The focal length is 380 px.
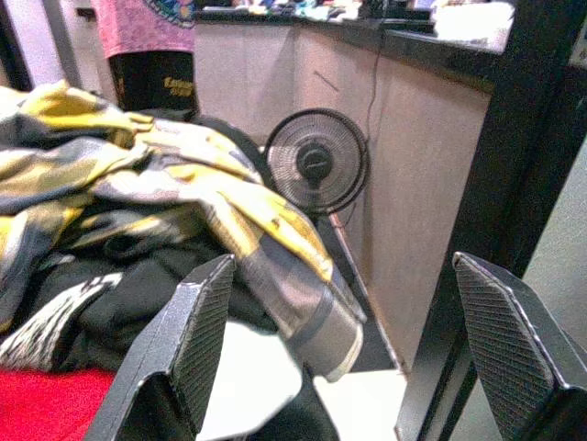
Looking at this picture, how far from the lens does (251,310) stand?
0.875 feet

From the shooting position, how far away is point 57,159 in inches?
11.74

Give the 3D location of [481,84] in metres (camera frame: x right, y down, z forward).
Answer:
(0.293, -0.217, 0.596)

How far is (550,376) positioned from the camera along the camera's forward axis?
0.067m

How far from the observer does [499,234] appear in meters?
0.489

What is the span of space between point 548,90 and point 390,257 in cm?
64.0

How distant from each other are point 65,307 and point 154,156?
177mm

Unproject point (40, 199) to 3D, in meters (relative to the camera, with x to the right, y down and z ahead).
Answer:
(-0.178, -0.015, 0.263)

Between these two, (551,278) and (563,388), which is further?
(551,278)

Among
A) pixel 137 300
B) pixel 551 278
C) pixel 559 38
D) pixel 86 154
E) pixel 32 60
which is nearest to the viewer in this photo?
pixel 137 300

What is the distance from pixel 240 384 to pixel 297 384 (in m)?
0.052

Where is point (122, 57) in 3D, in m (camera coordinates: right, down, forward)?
(-0.570, -0.536, 1.235)

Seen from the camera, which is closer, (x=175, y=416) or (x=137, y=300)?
(x=175, y=416)

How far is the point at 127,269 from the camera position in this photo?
25.6 centimetres

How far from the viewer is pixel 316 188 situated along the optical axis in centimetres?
116.1

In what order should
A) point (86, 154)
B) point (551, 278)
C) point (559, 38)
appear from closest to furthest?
point (86, 154)
point (559, 38)
point (551, 278)

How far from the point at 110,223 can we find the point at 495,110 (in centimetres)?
46.2

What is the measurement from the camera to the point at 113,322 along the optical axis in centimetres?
22.1

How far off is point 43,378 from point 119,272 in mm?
73

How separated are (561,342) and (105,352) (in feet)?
0.739

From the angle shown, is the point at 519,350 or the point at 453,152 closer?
the point at 519,350

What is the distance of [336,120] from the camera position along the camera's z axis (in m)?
1.109

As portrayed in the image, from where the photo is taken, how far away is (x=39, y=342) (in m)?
0.214
